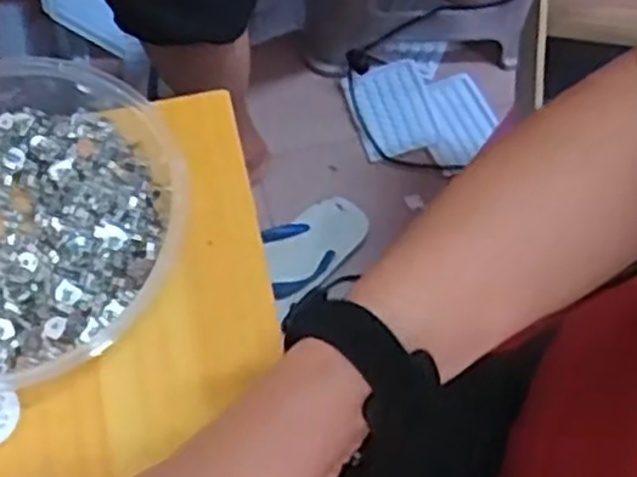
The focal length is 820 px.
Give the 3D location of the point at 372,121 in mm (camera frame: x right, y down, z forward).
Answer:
(66, -148, 1052)

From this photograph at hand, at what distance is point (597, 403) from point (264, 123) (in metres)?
0.692

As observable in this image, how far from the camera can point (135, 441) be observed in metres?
0.395

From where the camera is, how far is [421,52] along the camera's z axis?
110.9 centimetres

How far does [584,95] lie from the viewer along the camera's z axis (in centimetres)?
35.0

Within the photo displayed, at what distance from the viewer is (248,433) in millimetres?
289

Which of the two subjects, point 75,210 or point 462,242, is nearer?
point 462,242

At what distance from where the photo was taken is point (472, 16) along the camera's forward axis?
1002 mm

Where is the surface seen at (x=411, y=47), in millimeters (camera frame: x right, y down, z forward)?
(121, -254, 1104)

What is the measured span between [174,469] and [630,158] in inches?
8.23

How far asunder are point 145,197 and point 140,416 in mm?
112

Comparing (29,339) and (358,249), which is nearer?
(29,339)

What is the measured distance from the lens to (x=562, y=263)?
336 millimetres

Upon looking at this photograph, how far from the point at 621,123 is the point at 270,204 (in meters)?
0.666

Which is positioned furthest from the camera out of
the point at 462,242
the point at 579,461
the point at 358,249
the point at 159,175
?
the point at 358,249

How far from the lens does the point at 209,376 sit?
16.12 inches

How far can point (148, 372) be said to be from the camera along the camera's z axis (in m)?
0.407

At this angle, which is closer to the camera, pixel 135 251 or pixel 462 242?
pixel 462 242

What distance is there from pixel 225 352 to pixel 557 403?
0.534ft

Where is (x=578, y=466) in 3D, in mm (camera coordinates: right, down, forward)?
(114, 102, 394)

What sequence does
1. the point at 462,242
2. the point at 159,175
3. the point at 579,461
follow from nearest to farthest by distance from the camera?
the point at 462,242
the point at 579,461
the point at 159,175

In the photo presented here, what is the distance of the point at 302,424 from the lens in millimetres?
290

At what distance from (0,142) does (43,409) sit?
154 mm
